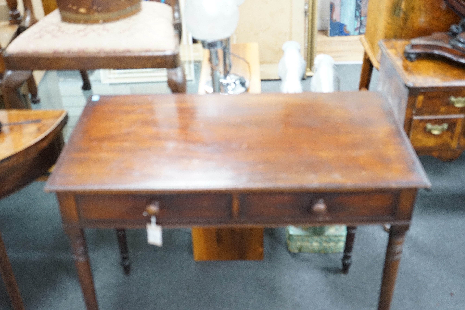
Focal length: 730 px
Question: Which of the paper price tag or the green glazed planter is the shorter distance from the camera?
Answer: the paper price tag

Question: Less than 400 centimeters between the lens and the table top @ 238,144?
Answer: yes

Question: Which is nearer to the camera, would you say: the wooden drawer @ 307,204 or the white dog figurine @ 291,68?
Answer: the wooden drawer

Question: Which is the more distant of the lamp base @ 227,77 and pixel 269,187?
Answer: the lamp base @ 227,77

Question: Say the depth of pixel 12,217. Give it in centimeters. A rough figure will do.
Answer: 291 centimeters

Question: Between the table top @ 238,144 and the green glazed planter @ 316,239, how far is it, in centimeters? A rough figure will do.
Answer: 72 centimeters

